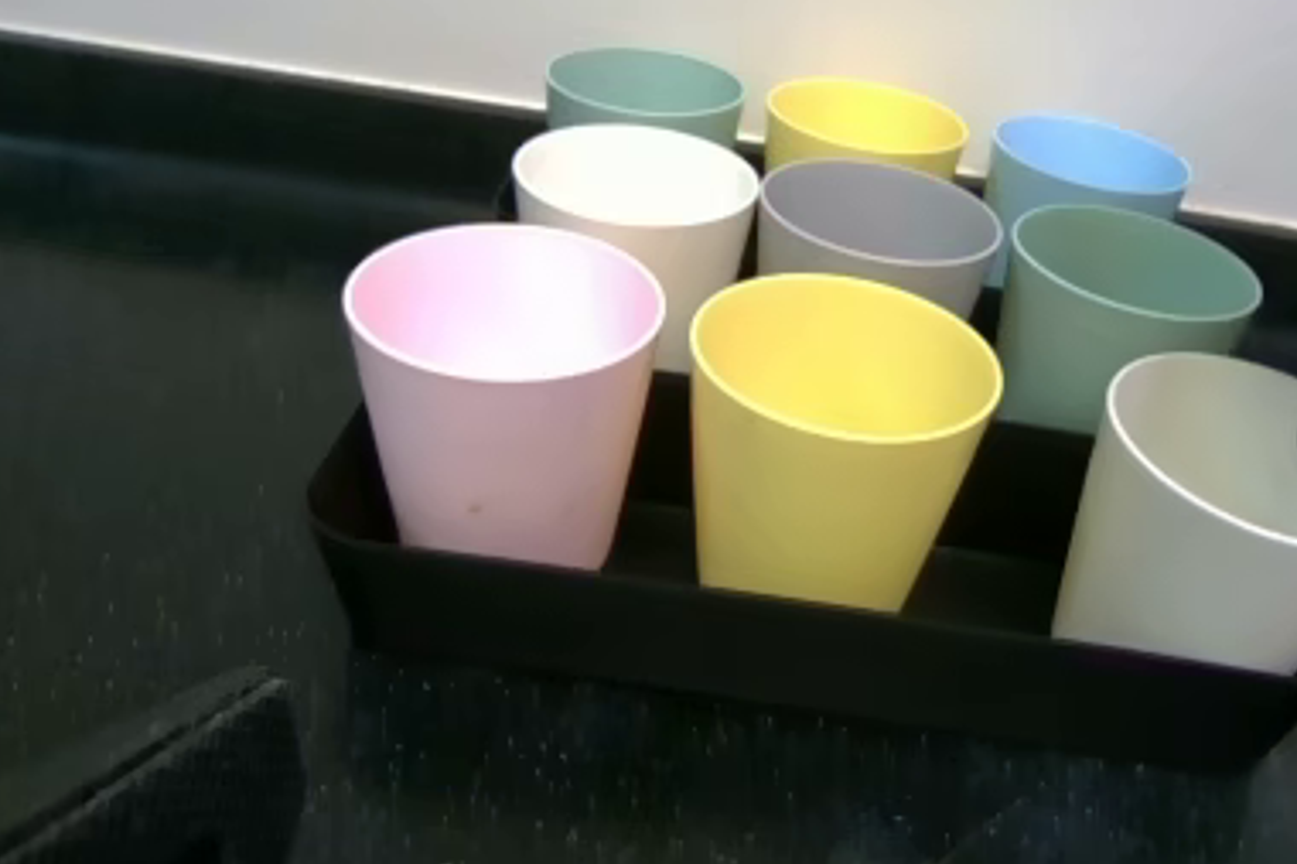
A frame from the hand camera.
[request] A vertical line starts at the photo's centre and slides sideways. To cross the yellow cup at (848, 380) before reaching a side edge, which way should it slide, left or right?
[reply] Right.
[request] After turning this image a quarter turn counterclockwise, is the white cup at (1227, 558) above or below the pink cup at (500, 312)?
[reply] Above.
[request] A list of the two items meant to run from right to left was accidentally written left to right. Which item heads that mistaken list, the white cup at (1227, 558) or the pink cup at (500, 312)?
[reply] The pink cup.
[request] With the gripper at the image centre, which of its sides is less likely to bump the black tray at (953, 667), right or left?
[reply] Left.
